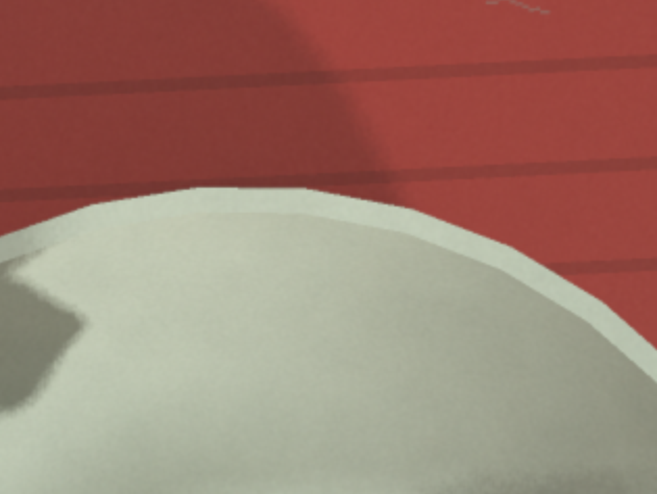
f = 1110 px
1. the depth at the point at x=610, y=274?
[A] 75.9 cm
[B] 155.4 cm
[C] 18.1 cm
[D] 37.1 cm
C
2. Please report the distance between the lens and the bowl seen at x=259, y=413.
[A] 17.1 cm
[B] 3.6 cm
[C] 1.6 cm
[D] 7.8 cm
A
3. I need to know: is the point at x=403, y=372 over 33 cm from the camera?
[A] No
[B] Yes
A
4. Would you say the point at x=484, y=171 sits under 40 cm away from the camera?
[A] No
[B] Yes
B
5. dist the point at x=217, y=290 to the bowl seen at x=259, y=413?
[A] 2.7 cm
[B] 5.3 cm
A
